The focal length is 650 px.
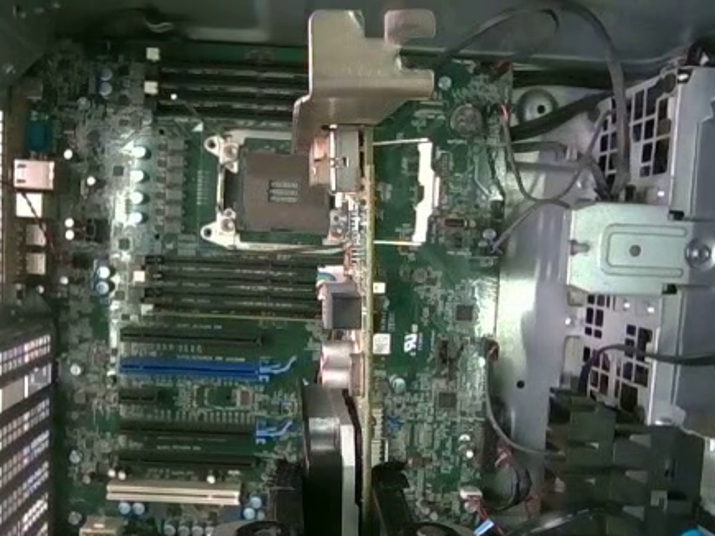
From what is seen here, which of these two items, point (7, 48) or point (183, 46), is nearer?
point (7, 48)

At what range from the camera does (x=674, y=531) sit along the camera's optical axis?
36.4 centimetres

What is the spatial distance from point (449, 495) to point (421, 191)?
20.7 centimetres

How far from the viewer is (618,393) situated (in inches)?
15.73

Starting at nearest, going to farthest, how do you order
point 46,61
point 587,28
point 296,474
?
point 296,474 → point 587,28 → point 46,61

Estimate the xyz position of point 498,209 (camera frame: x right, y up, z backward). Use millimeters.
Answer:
(91, 38, -431)

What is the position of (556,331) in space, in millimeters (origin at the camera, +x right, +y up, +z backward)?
(135, -44, -454)

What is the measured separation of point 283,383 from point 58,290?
0.517 ft

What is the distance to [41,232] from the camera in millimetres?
385

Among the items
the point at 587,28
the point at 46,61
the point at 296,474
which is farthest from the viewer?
the point at 46,61

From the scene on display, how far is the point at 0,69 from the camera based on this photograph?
12.93 inches

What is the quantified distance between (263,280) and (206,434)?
108mm

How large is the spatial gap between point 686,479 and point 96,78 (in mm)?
419

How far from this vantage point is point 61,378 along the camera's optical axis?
40.5cm

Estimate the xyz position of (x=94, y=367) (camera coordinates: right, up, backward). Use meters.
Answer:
(-0.172, -0.065, -0.407)

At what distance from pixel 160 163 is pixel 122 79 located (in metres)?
0.06

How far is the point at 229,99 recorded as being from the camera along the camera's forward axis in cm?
40.8

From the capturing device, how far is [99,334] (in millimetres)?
406

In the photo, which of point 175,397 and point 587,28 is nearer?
point 587,28

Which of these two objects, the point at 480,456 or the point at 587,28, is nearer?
the point at 587,28

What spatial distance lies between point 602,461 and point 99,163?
1.145 feet

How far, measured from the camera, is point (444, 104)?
0.42 metres

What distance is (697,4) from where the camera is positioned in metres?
0.32
